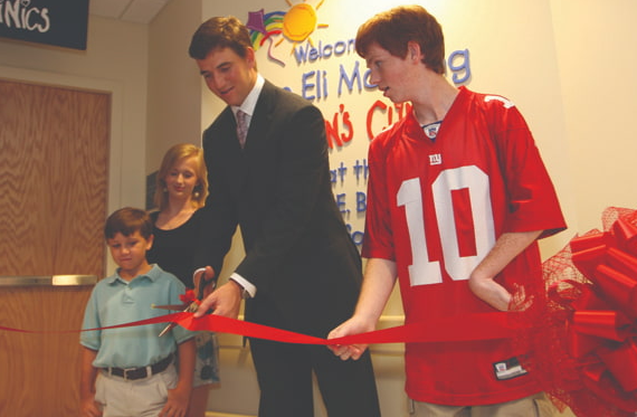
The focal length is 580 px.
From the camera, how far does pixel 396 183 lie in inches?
60.3

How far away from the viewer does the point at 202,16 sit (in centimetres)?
345

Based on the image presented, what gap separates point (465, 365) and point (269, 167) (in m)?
0.88

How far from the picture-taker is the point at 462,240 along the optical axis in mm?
1401

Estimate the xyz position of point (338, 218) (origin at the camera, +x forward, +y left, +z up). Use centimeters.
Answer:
(190, -6, -3)

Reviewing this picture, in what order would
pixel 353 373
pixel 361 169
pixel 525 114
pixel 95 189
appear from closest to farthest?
pixel 353 373
pixel 525 114
pixel 361 169
pixel 95 189

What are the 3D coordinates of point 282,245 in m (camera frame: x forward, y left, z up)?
(1.74, 0.11, -0.11)

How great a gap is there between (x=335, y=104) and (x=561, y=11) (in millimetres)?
1077

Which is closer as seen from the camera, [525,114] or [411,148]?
[411,148]

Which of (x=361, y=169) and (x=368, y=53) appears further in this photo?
(x=361, y=169)

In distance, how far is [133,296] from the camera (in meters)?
2.38

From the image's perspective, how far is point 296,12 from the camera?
3.03m

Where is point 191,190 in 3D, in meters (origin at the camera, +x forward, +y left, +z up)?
(2.91, 0.64, 0.09)

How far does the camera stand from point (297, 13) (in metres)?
3.02

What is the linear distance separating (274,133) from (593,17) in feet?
4.16

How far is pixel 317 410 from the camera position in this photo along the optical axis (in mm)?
2717

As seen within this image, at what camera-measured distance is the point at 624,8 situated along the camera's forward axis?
206cm

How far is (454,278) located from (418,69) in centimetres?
55

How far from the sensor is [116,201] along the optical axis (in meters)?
4.16

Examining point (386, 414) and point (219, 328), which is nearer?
point (219, 328)

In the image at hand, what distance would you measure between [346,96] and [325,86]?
151 millimetres

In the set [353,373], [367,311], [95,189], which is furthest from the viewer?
[95,189]

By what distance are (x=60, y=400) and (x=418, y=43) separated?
3.42 m
